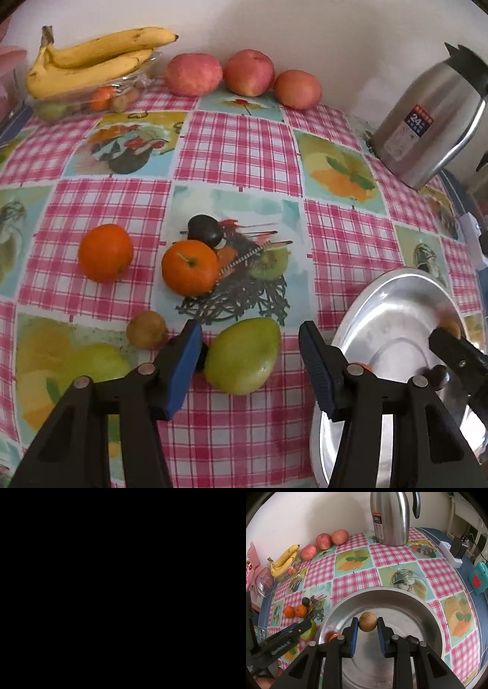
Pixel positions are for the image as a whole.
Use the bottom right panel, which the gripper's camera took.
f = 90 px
The distance from the camera to the steel basin at <420, 601> is 145 mm.
The image puts the small brown round fruit at <367, 621> at a depth of 110 mm.
The distance between the lens and pixel <287, 596> is 270 mm.
Pixel <296, 544> sits 315 mm from the camera.
Pixel <434, 589> sits 180 mm from the camera.
